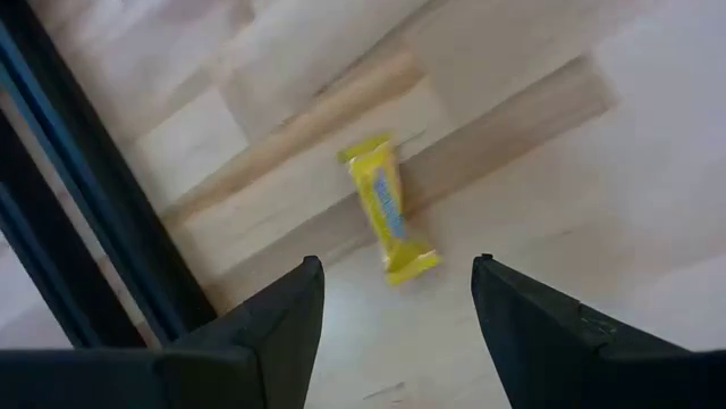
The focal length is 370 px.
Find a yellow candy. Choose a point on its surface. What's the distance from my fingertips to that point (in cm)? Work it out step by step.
Where the fingertips would meet: pixel (400, 272), depth ≈ 11.0 cm
Yellow candy: pixel (387, 209), depth ≈ 15.0 cm
Forward = object depth - fingertip depth = 15.0 - 11.0 = 4.0 cm
Right of the fingertips ≈ -0.2 cm
Down from the fingertips ≈ -1.8 cm
Total distance = sqrt(forward^2 + right^2 + down^2) = sqrt(4.0^2 + (-0.2)^2 + (-1.8)^2) = 4.4 cm
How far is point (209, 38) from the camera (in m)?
0.168
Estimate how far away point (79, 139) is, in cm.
18.2
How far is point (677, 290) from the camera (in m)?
0.137
